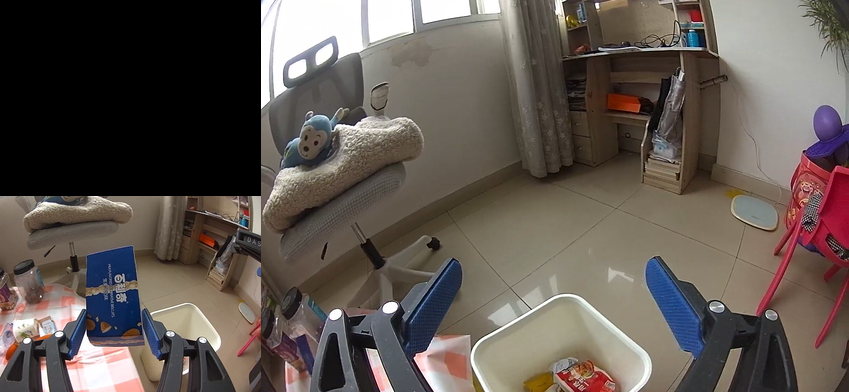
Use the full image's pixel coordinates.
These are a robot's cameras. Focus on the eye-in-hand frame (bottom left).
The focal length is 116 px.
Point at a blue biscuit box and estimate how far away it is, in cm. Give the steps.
Location: (112, 294)
Endpoints: (85, 300), (138, 295)
Size in the image = sqrt((138 - 85)^2 + (300 - 295)^2) = 53 px
Physical size ≈ 5.2 cm
Distance from the camera = focal length * physical size / size in the image = 116 * 5.2 / 53 = 11.4 cm
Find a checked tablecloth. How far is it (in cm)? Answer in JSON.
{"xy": [98, 374], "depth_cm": 19.6}
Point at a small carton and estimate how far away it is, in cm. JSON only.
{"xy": [47, 325], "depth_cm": 27.5}
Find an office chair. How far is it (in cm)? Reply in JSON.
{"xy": [72, 234], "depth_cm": 41.8}
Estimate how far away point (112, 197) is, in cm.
97.8
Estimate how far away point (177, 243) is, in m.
1.171
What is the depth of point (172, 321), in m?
0.381
